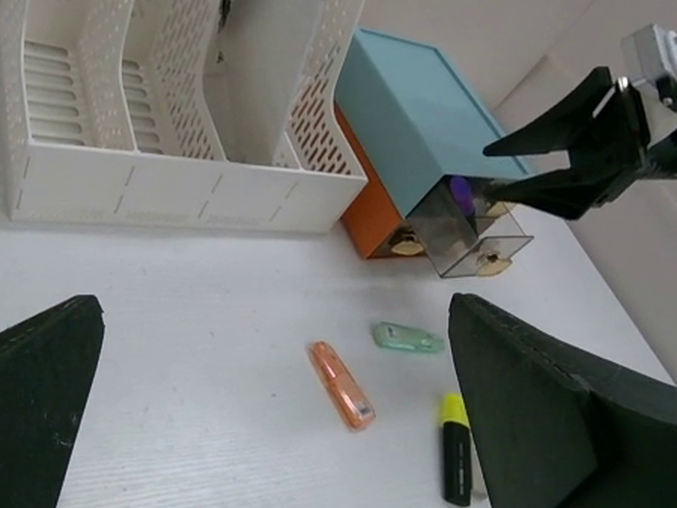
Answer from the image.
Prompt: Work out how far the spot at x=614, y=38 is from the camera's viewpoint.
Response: 94.3 cm.

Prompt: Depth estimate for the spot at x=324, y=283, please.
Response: 60.8 cm.

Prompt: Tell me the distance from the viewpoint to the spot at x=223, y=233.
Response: 57.6 cm.

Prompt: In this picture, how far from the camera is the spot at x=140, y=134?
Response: 59.6 cm.

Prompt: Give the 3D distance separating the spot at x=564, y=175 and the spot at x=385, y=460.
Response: 28.0 cm.

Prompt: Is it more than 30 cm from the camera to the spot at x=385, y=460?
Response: Yes.

